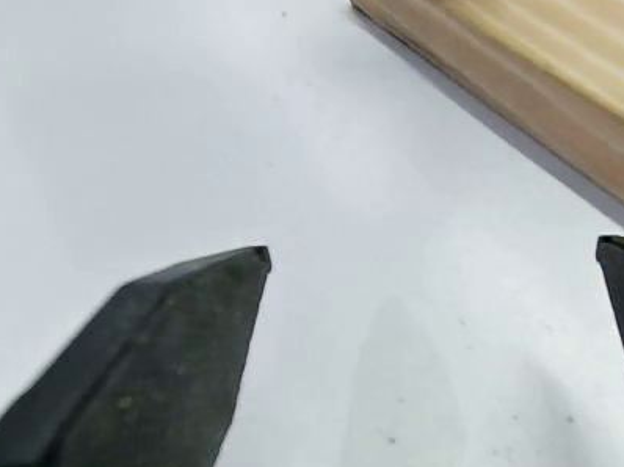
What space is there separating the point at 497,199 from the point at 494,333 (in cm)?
4.6

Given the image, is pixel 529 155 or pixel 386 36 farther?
pixel 386 36

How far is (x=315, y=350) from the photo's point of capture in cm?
12.8

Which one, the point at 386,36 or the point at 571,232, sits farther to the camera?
the point at 386,36

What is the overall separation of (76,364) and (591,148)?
0.139 m

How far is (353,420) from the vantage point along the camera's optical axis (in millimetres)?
115

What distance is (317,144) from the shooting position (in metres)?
0.176

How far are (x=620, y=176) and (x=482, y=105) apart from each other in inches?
2.33

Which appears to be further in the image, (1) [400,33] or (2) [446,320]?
(1) [400,33]

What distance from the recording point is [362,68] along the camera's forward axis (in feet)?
0.648

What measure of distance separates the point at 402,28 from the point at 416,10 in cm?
1.5

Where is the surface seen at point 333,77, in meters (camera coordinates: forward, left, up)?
(0.197, -0.009, 0.064)

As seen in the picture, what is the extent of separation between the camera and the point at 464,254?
0.134 metres

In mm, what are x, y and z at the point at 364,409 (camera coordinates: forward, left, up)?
(116, -13, -43)

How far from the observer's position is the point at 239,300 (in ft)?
0.302

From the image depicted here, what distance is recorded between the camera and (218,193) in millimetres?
171

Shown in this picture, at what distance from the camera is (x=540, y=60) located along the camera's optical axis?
0.137 m

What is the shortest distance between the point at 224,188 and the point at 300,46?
0.083m

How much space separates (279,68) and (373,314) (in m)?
0.124

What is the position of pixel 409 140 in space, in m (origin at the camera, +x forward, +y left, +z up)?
(0.167, -0.035, 0.034)

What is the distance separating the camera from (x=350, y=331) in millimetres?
129
